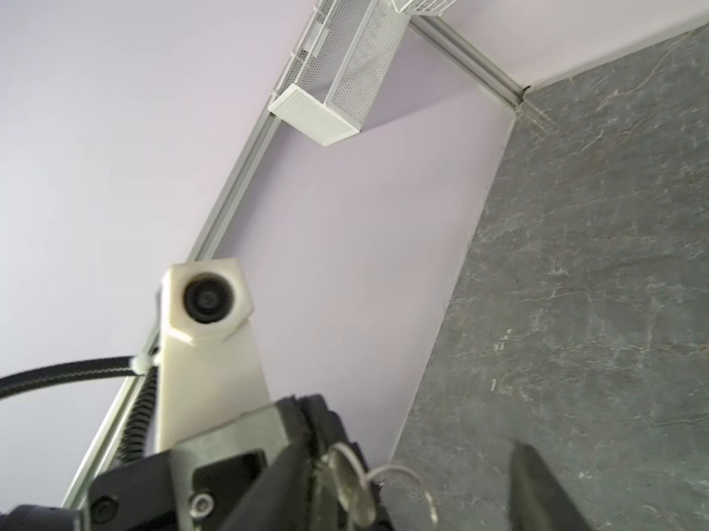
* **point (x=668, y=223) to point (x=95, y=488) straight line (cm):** 50.2
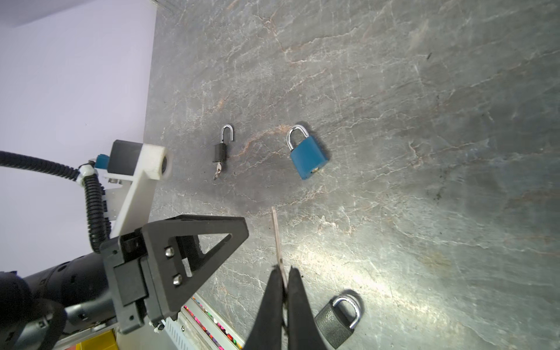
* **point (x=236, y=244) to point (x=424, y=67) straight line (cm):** 22.5
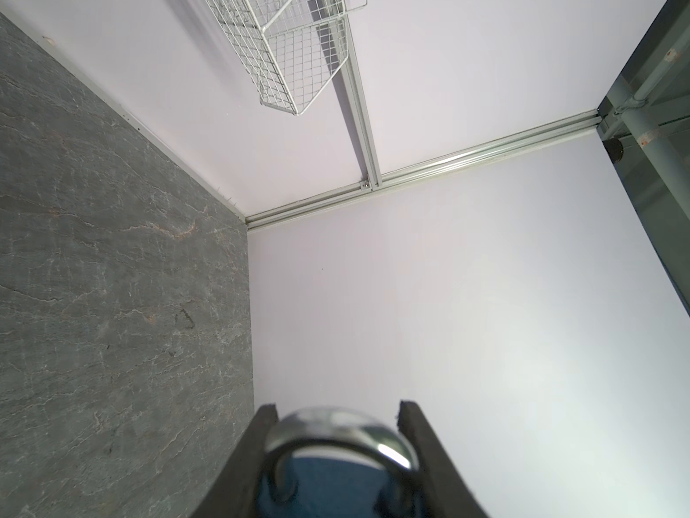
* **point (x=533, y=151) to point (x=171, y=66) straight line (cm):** 82.8
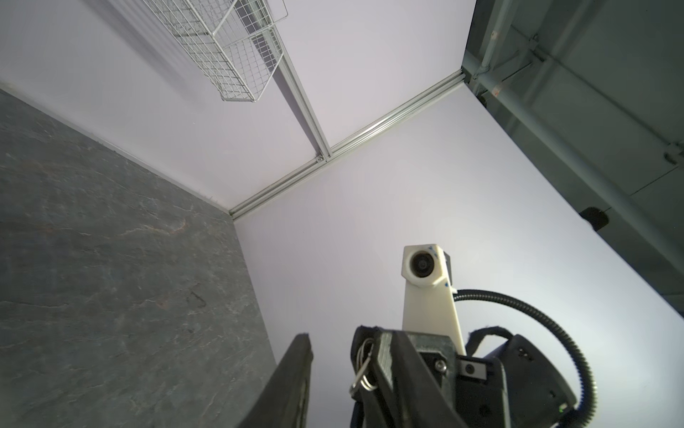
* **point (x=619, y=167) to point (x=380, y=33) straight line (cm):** 298.2
